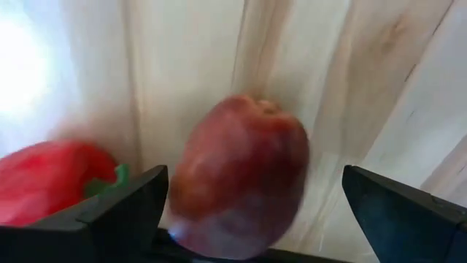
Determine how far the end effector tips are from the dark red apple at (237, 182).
1.3 centimetres
